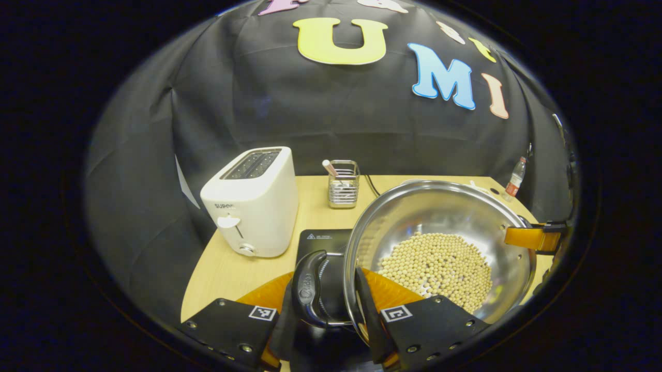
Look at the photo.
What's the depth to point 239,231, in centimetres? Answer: Depth: 24.0 centimetres.
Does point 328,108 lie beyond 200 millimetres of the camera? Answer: Yes.
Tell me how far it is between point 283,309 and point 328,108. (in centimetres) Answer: About 57.8 centimetres apart.
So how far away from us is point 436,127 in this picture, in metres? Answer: Looks like 0.541 metres.
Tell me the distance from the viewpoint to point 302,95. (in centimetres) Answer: About 45.7 centimetres.
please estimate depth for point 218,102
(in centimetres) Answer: It's roughly 40.6 centimetres from the lens.
